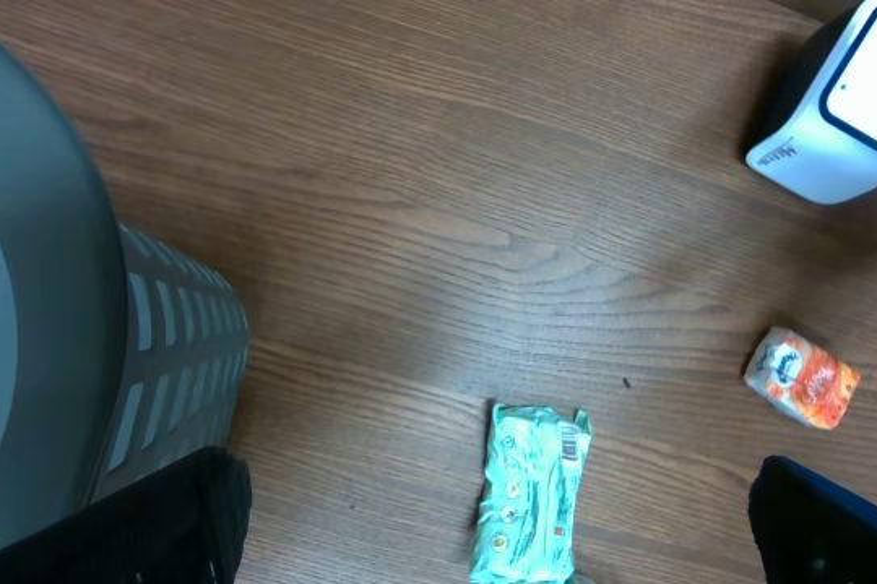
How far does the arm still need to advance before the fingertips are even with the orange packet at (x=796, y=373)? Reply in plain English. Answer: 258 mm ahead.
Up or down, going by the wrist camera, to point the end effector at the white barcode scanner? Reply in plain English. Answer: The answer is up.
how far do the fingers have to go forward to get to the teal packet at (x=536, y=440)
Reply in plain English. Answer: Around 217 mm forward.
L/R offset to the teal packet at (x=536, y=440) from the tips? Reply in plain English. Answer: Just about 30 mm right.
After a 200 mm push forward along its pointing axis, is the end effector still shy of the white barcode scanner? Answer: Yes.
